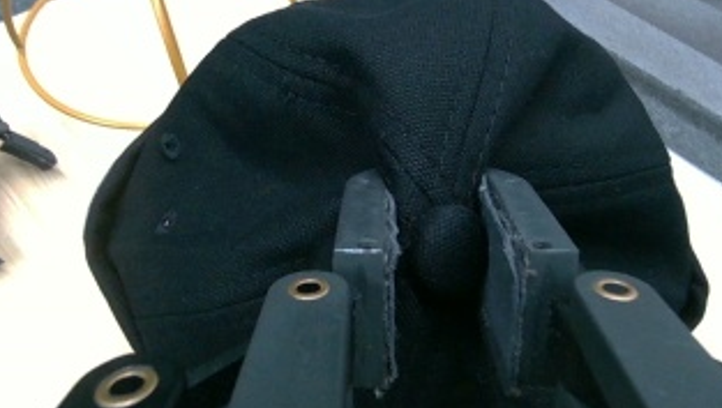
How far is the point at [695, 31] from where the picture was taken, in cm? 143.8 cm
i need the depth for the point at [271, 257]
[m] 0.122 m
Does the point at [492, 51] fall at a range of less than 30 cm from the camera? yes
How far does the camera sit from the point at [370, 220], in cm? 8.7 cm
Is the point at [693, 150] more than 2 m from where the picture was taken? no
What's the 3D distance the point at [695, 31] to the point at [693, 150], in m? 0.482 m
